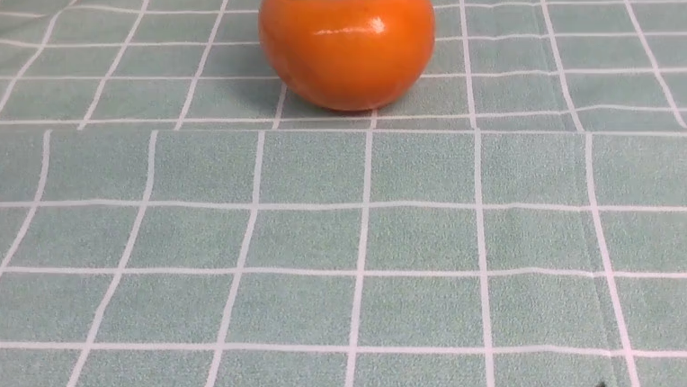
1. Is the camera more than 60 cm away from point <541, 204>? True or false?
false
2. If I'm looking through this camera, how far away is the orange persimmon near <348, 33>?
37.0 cm or so.
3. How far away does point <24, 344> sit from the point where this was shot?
Depth: 30.9 cm.
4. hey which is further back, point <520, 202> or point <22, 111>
Looks like point <22, 111>.
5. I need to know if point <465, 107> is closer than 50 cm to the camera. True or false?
true
